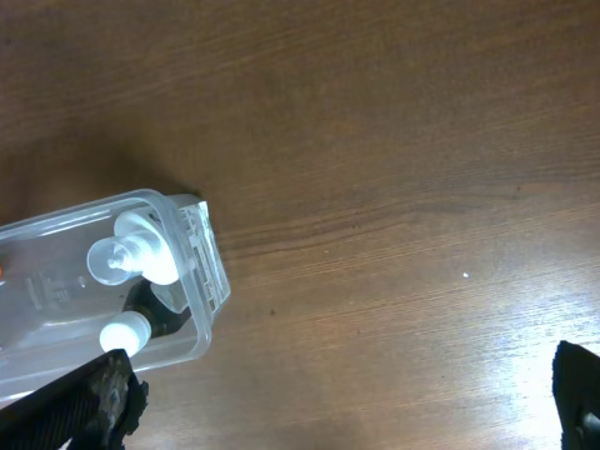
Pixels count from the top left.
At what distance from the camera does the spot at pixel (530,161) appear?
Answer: Roughly 34.5 cm
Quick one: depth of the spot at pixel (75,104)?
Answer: Roughly 39.8 cm
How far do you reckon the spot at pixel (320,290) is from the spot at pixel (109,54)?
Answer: Roughly 29.6 cm
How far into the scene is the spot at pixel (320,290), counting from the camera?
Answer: Roughly 39.2 cm
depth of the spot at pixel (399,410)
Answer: Roughly 40.1 cm
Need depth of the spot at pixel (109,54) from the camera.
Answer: Roughly 38.5 cm
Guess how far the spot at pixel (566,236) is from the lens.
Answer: Roughly 35.1 cm
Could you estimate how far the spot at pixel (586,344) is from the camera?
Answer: Roughly 36.3 cm
